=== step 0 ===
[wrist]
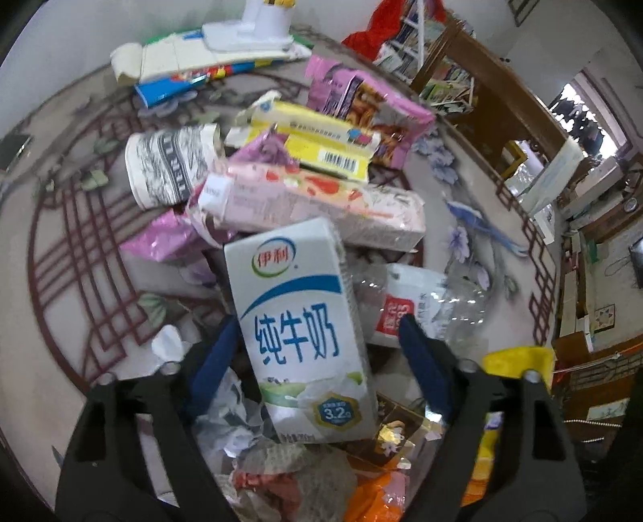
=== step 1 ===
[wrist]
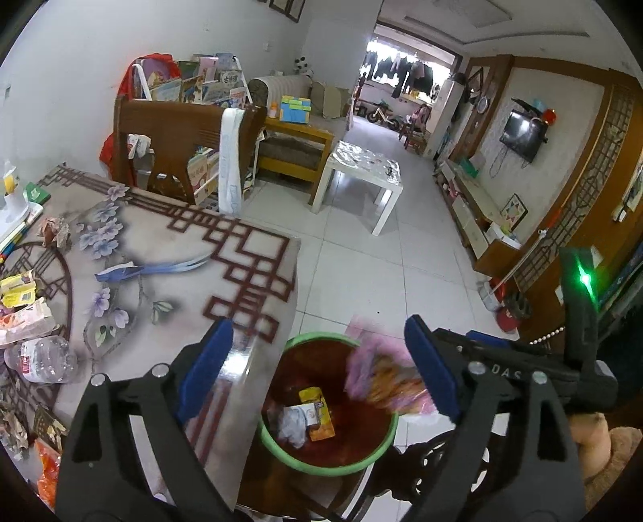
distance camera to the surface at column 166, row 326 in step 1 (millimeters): 277
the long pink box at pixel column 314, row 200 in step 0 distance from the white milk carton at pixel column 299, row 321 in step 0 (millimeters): 69
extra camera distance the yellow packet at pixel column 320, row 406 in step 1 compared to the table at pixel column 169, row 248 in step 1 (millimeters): 116
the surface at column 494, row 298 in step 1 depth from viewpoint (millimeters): 1569
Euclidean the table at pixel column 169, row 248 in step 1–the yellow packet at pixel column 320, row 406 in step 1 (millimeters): 455
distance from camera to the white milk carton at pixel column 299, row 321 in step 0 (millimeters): 102
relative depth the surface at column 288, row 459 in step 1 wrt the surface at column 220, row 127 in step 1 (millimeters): -152
